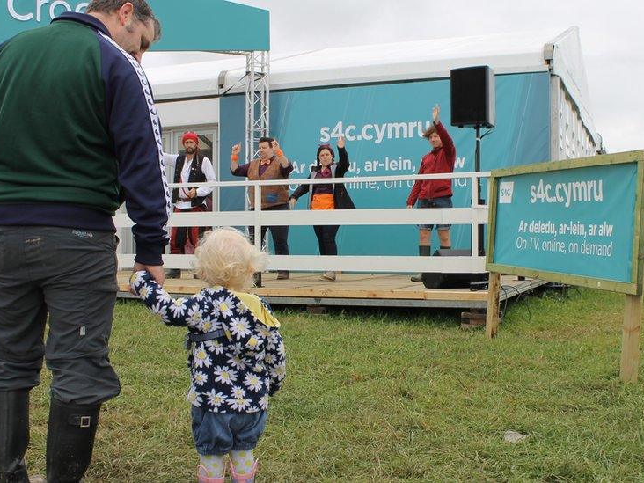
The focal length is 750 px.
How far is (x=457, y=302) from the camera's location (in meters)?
6.67

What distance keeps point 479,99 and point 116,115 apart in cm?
589

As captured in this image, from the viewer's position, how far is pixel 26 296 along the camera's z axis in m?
2.44

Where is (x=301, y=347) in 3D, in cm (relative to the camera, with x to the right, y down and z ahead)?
(-15, 77, 552)

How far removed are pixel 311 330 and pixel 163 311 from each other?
12.9 feet

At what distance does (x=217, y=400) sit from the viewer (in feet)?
8.30

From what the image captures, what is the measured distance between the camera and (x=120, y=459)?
312 centimetres

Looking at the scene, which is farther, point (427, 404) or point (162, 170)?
point (427, 404)

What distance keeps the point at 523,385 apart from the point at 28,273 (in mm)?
2936

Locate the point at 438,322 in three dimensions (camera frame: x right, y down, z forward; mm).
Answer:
(1083, 752, 6978)

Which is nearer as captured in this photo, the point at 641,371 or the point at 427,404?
the point at 427,404

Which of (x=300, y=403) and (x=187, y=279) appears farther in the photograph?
(x=187, y=279)

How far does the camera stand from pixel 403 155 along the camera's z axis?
9.87 m

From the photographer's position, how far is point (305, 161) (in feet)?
34.2

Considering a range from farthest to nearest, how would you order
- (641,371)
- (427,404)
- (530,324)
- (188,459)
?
1. (530,324)
2. (641,371)
3. (427,404)
4. (188,459)

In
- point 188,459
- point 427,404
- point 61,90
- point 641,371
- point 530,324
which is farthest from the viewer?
point 530,324

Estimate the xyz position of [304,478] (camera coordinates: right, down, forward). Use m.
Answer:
(-0.07, 0.92, 2.94)

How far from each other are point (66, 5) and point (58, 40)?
5409 millimetres

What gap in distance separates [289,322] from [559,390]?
3019mm

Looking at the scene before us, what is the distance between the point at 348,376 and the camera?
4599 millimetres

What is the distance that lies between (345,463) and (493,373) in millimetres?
1877

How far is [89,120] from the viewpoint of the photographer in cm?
239

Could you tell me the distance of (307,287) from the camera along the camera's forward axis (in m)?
7.73
